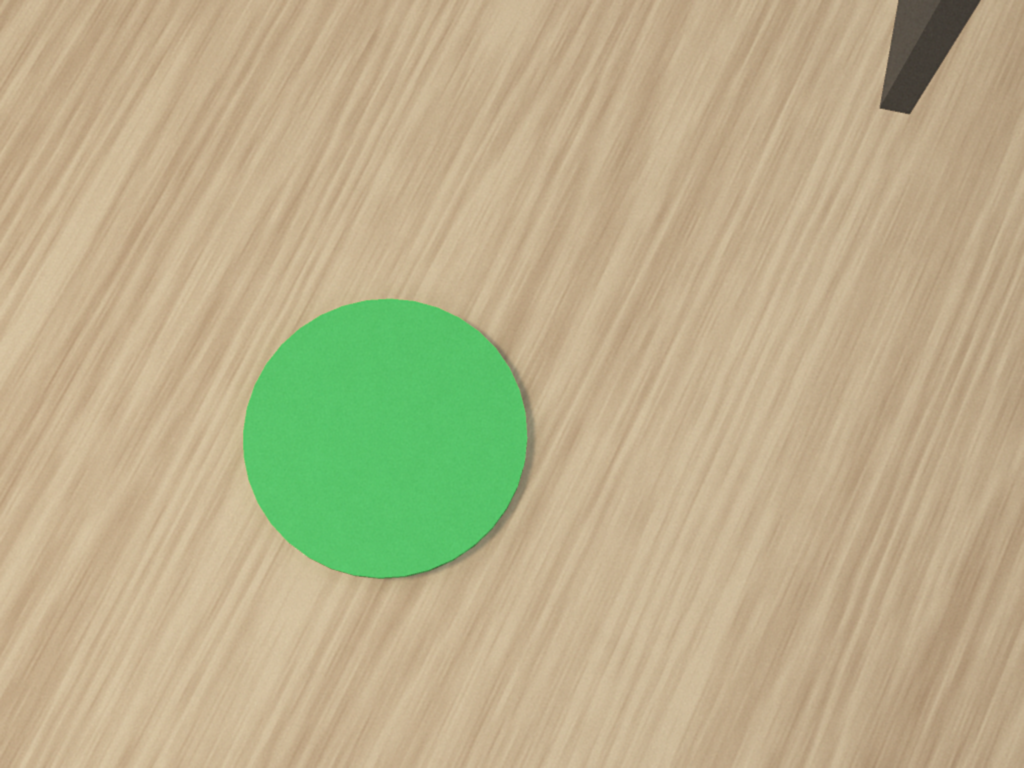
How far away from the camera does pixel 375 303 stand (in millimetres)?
458

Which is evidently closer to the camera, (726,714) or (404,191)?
(726,714)

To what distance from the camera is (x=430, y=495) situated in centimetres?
44.4

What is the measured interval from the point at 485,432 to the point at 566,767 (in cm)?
10.3

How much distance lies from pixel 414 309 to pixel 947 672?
0.196m

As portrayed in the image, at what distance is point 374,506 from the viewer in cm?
44.3

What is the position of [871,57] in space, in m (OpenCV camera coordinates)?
(0.119, -0.108, 0.482)

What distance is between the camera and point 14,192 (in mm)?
472

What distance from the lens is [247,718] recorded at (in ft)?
1.419

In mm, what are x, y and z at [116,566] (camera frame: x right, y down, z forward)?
(-120, 56, 444)

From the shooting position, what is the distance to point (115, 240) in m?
0.468

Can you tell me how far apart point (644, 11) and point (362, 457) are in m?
0.177

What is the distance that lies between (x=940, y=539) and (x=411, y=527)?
0.161 meters

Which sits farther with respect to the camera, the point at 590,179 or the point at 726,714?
the point at 590,179

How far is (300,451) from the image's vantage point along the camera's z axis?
447 millimetres

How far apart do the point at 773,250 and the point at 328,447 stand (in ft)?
0.506

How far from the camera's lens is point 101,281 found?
46.5cm

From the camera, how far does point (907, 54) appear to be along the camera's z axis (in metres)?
0.350

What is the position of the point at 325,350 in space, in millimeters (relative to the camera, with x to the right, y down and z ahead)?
(-58, -10, 455)

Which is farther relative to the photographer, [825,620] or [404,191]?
[404,191]

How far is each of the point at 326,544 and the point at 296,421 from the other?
0.039 m
